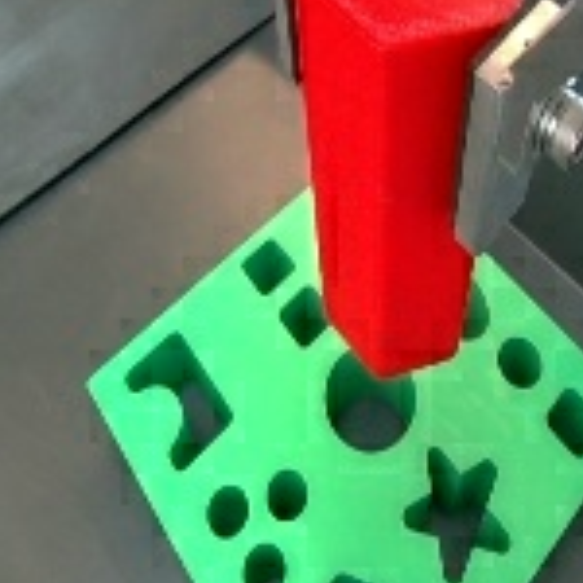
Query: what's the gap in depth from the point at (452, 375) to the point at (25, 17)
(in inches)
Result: 5.6 inches
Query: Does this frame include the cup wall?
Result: No
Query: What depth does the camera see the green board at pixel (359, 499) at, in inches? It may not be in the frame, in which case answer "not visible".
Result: 12.9 inches
